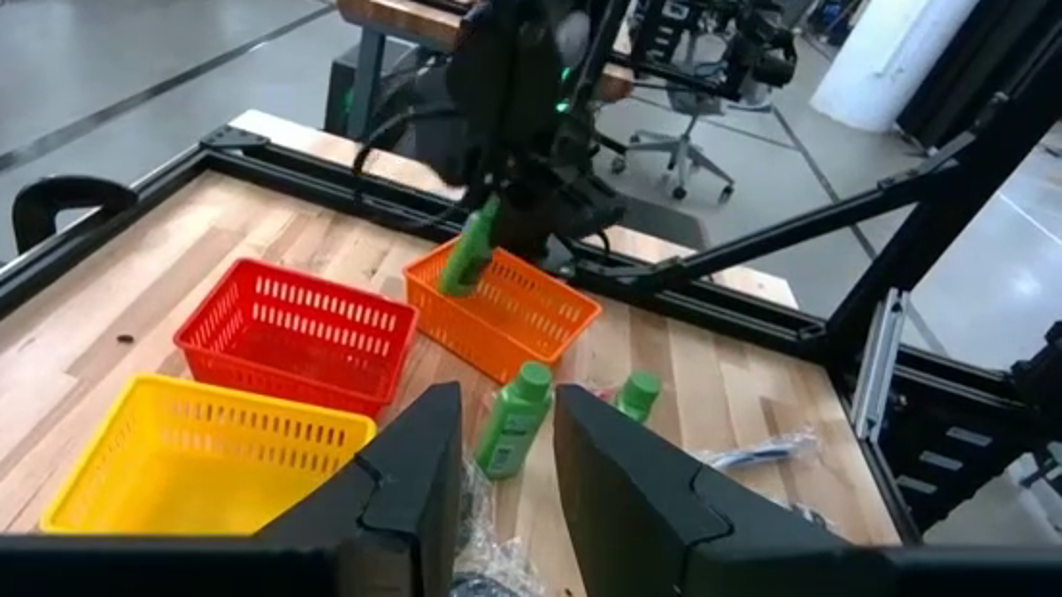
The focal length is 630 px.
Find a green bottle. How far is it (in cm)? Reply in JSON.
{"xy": [526, 399], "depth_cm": 41.4}
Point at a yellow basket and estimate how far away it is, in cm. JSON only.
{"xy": [204, 459], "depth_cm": 40.5}
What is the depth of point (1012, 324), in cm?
263.6
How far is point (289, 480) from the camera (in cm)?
41.0
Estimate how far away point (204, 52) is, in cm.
320.1
